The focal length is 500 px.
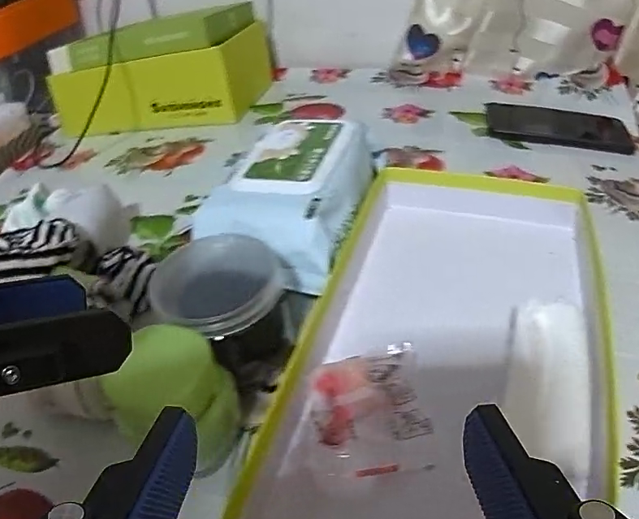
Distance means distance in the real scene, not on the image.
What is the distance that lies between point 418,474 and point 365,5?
59.0 centimetres

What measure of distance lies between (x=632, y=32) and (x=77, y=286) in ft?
2.017

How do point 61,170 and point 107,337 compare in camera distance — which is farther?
point 61,170

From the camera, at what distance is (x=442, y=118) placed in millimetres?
522

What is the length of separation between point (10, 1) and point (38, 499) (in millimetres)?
722

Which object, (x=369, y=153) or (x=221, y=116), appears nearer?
(x=369, y=153)

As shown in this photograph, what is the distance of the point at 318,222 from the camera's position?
0.952ft

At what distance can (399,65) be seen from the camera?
2.071ft

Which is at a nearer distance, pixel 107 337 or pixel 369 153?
pixel 107 337

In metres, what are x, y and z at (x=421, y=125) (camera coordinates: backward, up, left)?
(-0.512, 0.143, -0.108)

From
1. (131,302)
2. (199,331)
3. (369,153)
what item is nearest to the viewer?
(199,331)

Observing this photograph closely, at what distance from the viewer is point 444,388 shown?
9.82 inches

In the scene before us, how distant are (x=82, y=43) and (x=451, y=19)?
0.459 m

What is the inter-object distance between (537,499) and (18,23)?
0.829 metres

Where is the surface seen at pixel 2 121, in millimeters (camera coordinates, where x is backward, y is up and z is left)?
(-611, 209, 468)

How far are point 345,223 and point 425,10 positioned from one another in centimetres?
40.4

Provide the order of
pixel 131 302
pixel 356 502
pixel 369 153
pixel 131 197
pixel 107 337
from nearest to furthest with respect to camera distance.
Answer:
pixel 107 337 < pixel 356 502 < pixel 131 302 < pixel 369 153 < pixel 131 197

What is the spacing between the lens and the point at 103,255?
0.349 m

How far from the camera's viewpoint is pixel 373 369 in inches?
9.05

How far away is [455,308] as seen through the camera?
0.965 ft

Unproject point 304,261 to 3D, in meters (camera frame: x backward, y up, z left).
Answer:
(-0.291, -0.001, 0.009)

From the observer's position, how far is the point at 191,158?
1.643 ft

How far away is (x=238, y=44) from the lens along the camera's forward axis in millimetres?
554
